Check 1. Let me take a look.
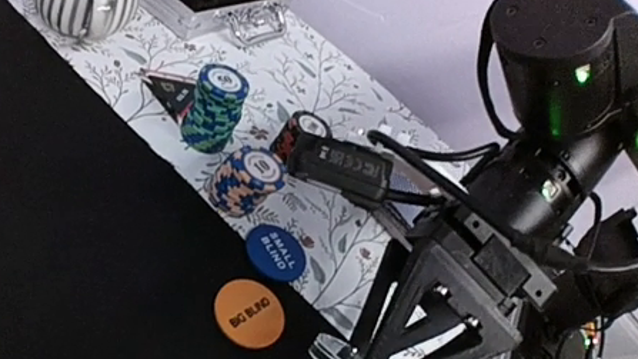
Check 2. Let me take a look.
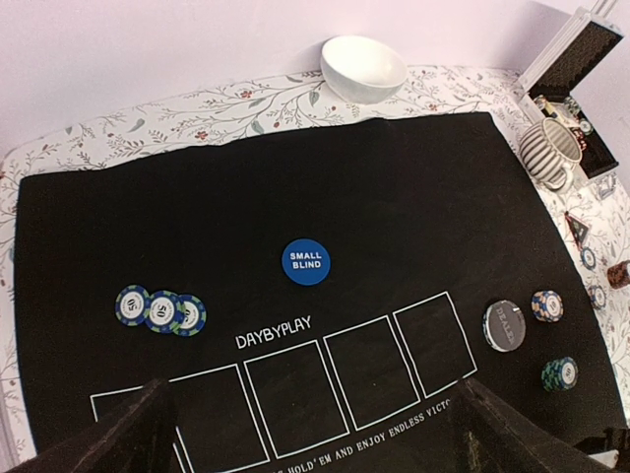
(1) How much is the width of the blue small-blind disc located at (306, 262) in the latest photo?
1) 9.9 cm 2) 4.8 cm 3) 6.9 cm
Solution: 2
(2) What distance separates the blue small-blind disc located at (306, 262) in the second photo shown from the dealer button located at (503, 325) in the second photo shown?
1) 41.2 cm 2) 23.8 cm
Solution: 2
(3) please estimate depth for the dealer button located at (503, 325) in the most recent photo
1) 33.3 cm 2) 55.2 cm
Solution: 1
